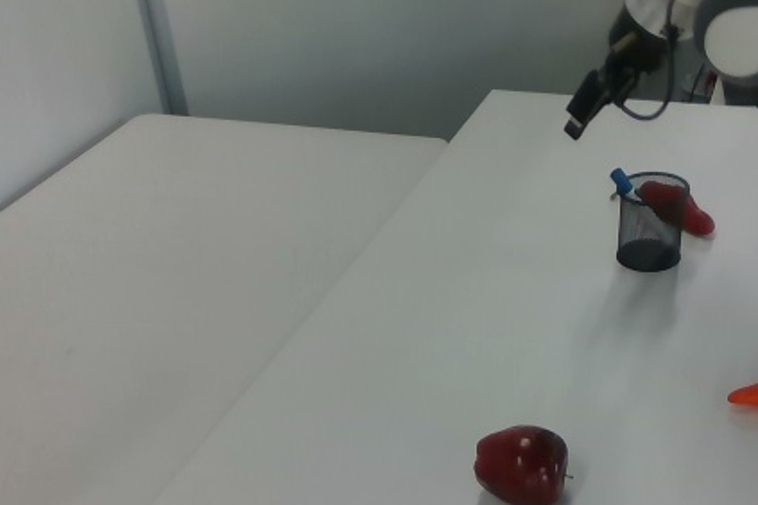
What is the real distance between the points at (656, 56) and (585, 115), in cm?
9.9
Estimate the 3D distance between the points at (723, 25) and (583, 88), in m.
0.225
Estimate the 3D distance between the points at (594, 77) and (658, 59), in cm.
7.1
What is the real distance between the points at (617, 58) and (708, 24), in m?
0.186
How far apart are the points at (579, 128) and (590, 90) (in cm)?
6.4
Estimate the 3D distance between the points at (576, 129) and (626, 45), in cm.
12.0
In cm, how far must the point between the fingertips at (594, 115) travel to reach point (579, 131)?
5.2
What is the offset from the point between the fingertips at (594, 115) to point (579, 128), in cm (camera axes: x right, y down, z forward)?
-2.3, 2.5, -4.3
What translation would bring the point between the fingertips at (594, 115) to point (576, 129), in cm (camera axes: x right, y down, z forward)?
-2.7, 2.8, -4.5
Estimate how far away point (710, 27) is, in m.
1.017
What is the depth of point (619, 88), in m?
1.227
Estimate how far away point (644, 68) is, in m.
1.192
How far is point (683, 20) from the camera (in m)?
1.124
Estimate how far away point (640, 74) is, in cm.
124.2
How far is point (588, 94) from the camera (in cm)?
120.5
